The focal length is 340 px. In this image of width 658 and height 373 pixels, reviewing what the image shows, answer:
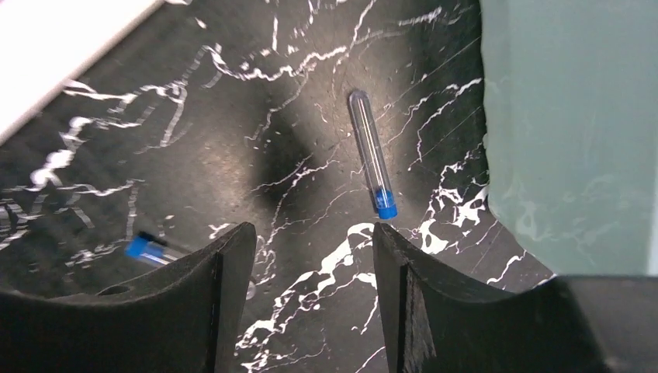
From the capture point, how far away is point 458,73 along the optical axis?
21.3 cm

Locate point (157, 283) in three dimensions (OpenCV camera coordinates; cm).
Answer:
(-4.2, 2.2, 8.1)

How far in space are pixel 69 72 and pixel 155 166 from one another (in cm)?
6.6

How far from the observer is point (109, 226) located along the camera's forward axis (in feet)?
0.704

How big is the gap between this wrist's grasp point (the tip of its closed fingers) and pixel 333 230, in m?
0.085

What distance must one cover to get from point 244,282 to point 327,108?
4.79 inches

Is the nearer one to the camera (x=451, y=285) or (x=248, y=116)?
(x=451, y=285)

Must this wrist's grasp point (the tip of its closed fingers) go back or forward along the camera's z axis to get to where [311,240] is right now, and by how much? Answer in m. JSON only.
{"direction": "forward", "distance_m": 0.084}

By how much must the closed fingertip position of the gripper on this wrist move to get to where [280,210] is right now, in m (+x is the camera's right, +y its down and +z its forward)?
(-0.025, -0.004, 0.075)

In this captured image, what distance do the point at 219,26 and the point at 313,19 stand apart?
0.177ft

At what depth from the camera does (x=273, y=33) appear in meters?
0.195

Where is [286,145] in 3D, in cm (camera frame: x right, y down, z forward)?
(-2.7, -2.8, 21.3)

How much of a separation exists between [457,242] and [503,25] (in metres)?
0.143

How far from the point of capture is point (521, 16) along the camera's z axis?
16.0cm

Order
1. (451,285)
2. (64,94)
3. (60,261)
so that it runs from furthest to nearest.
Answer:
(60,261)
(64,94)
(451,285)

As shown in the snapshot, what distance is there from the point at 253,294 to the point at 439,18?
219mm

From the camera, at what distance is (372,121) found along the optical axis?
0.215 metres

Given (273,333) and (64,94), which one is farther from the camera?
(273,333)

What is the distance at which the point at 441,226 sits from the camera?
24.1 cm

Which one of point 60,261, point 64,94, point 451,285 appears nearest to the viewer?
point 451,285

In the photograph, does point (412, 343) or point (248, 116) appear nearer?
point (412, 343)

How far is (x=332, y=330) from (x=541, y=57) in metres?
0.218

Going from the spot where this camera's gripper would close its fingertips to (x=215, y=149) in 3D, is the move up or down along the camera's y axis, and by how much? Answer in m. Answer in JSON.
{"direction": "up", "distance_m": 0.043}

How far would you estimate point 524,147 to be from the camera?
179mm

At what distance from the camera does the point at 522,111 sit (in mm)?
174

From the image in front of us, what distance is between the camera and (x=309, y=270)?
0.239 metres

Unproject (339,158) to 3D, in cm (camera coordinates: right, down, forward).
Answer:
(0.6, -2.0, 21.9)
